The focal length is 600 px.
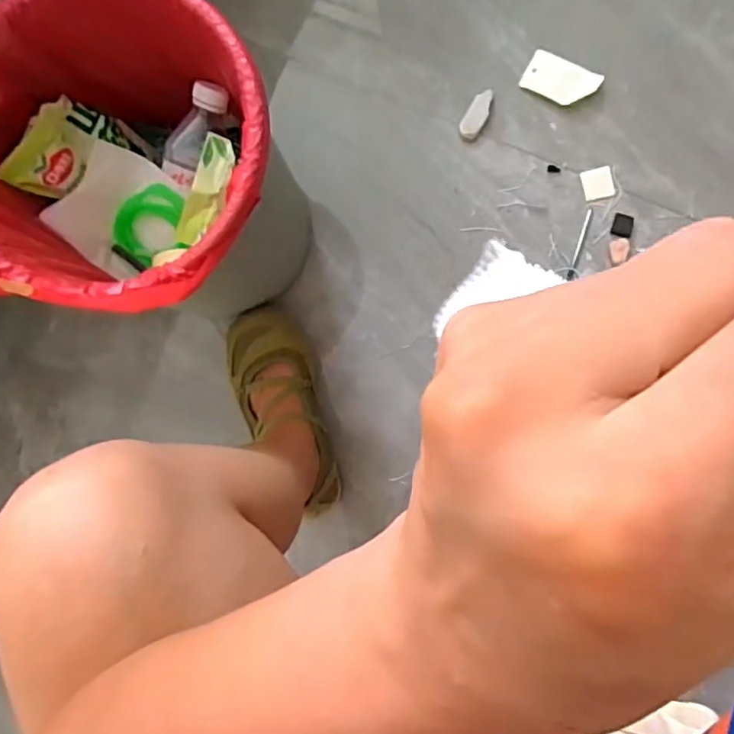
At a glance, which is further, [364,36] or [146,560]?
[364,36]

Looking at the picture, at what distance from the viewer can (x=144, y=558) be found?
0.874 ft

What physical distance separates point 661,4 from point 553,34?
126 mm

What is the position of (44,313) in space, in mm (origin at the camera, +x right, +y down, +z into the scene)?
(-375, -63, 749)

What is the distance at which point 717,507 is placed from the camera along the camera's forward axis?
2.56 inches

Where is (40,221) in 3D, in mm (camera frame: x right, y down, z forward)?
(-291, -131, 574)

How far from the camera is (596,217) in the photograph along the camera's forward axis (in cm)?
68.4

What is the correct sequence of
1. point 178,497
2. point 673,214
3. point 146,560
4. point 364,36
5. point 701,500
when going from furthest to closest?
point 364,36 > point 673,214 > point 178,497 > point 146,560 > point 701,500

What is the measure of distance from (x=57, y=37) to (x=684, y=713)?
2.570 feet

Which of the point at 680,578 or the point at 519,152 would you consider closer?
the point at 680,578

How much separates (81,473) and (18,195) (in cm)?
36.9

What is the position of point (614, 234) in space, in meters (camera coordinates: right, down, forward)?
(0.290, -0.155, 0.679)

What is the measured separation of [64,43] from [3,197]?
0.137 metres

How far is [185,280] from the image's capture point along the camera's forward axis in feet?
1.512

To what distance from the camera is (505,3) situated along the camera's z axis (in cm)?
71.2

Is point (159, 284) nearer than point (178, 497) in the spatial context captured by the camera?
No

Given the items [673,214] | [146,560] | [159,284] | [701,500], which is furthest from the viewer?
[673,214]

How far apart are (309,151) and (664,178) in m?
0.416

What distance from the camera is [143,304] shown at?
0.458m

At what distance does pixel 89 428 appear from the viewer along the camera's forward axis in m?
0.776

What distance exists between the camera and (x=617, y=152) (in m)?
0.682

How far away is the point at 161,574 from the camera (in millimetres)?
269

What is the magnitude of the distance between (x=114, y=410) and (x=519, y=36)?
0.666 m
